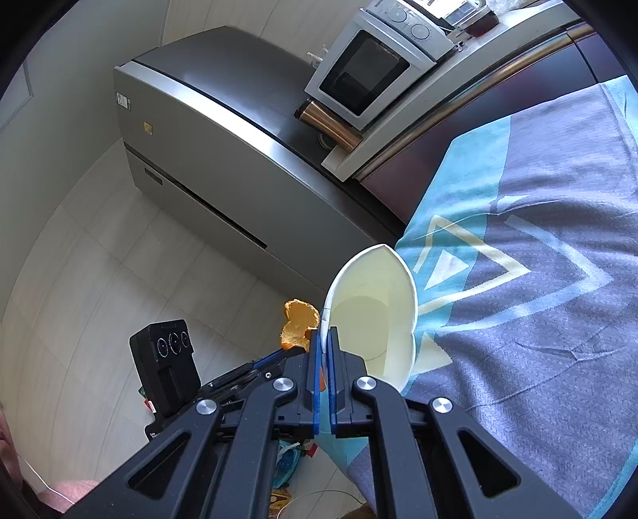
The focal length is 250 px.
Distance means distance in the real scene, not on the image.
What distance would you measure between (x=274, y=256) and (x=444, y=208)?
917 mm

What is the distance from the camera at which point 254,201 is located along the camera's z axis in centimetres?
80.9

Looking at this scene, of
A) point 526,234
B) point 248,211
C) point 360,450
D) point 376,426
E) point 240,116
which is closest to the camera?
point 376,426

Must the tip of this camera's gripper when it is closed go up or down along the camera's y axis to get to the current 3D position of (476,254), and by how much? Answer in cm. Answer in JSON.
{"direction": "up", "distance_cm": 5.6}

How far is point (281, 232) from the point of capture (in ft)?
2.972

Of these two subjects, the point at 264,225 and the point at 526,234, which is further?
the point at 264,225

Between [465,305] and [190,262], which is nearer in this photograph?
[465,305]

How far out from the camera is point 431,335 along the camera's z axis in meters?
0.171

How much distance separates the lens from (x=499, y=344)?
0.118 m

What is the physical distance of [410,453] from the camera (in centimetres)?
4.8

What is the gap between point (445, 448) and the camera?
0.161 feet

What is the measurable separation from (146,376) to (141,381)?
1.0cm

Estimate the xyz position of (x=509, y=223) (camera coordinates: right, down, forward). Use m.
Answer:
(0.155, -0.044, 0.155)

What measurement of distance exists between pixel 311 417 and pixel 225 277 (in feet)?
4.712

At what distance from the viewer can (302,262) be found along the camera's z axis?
1038mm

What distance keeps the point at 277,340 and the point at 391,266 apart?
138.8 cm

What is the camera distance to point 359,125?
695mm

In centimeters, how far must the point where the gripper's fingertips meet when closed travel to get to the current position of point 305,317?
8.5

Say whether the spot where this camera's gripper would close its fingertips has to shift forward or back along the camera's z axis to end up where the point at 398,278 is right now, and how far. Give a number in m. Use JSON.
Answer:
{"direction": "forward", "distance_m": 0.023}

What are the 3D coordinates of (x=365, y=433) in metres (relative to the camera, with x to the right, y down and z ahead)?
(0.015, 0.051, 0.067)

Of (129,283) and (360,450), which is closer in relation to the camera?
(360,450)

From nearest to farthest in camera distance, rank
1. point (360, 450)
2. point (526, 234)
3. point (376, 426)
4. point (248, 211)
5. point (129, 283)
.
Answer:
point (376, 426) < point (526, 234) < point (360, 450) < point (248, 211) < point (129, 283)

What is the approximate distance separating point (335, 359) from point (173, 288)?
4.702ft

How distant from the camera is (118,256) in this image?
1.115 meters

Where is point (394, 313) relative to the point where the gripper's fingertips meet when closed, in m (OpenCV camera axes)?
(0.048, -0.012, 0.030)

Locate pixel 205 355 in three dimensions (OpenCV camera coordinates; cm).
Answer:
(-65.2, 44.4, 123.3)

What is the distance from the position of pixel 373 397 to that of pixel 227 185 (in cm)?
87.5
